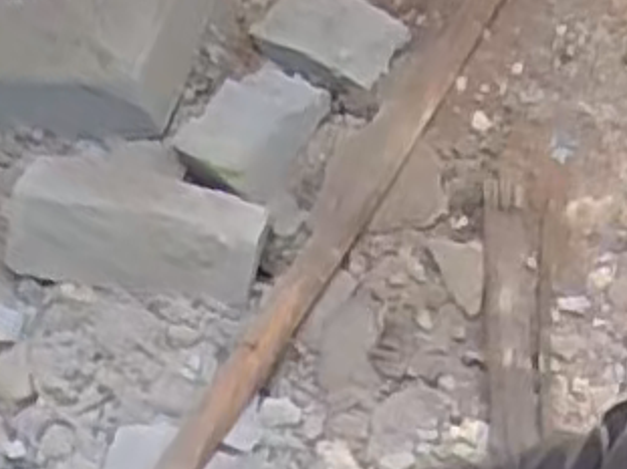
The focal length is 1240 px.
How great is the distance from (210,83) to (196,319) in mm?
244

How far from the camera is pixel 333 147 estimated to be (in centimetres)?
104.1

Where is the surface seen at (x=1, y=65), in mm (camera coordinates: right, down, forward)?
(-314, -170, 1246)

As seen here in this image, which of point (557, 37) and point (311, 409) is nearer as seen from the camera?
point (311, 409)

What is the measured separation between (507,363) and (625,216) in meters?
0.153

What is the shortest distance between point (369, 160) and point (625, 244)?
0.706 feet

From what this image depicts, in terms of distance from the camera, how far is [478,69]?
1.048m

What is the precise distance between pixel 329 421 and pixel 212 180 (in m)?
0.238

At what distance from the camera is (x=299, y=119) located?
3.491ft

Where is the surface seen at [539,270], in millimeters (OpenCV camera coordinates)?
(178, 29, 976)

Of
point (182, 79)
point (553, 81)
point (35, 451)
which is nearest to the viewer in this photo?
point (35, 451)

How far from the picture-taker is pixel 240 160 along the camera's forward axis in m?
1.024

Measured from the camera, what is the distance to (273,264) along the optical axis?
3.383 feet

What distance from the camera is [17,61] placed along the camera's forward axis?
4.038 feet

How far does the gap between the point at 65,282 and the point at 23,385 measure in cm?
9.2

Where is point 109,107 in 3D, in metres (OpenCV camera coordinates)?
(-0.177, -0.111, 1.080)

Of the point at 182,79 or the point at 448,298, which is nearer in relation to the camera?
the point at 448,298

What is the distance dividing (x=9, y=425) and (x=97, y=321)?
0.346ft

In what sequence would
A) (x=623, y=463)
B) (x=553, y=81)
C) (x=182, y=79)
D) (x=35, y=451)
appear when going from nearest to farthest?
(x=623, y=463) < (x=35, y=451) < (x=553, y=81) < (x=182, y=79)

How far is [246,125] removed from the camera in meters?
1.059

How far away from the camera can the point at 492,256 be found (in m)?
0.976

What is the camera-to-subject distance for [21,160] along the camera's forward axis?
1113 mm

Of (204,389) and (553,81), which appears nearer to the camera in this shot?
(204,389)
